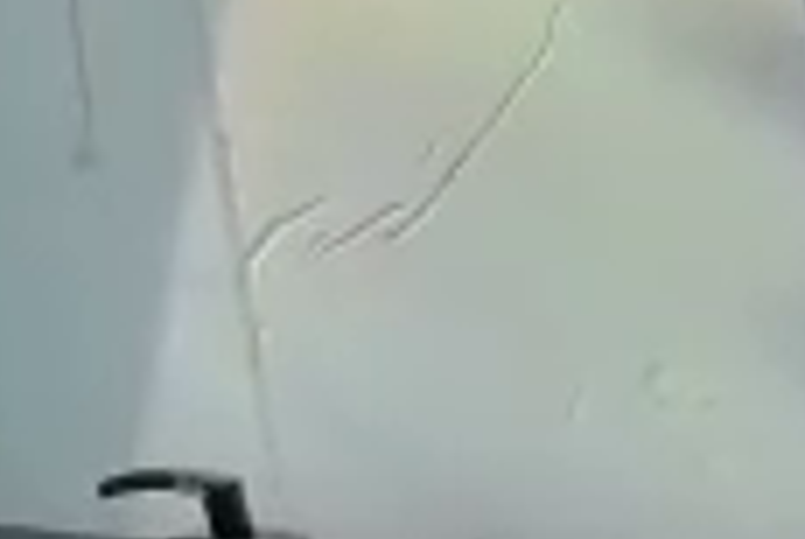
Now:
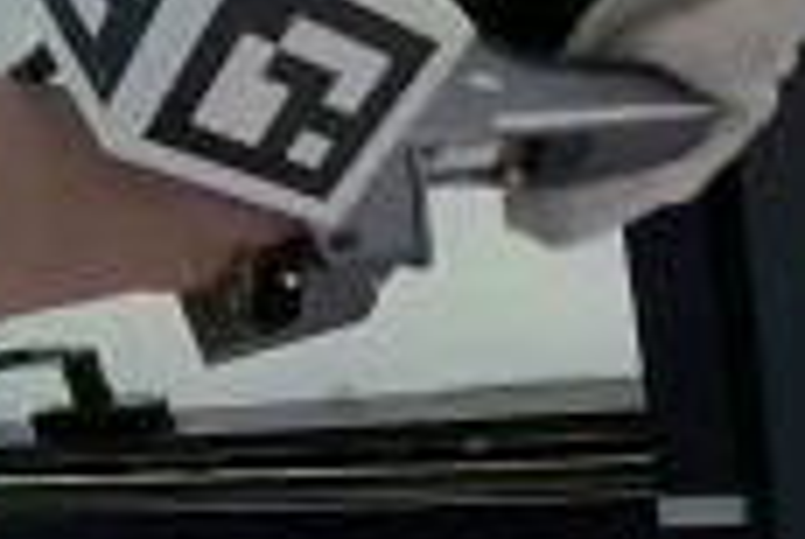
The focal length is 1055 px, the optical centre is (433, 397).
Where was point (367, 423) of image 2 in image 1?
out of view
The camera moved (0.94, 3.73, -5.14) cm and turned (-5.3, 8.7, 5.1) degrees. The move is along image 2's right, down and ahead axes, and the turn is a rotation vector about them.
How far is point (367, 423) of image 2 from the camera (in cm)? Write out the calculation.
In image 1: out of view, so can't triangulate
Estimated depth ~ 56.9 cm
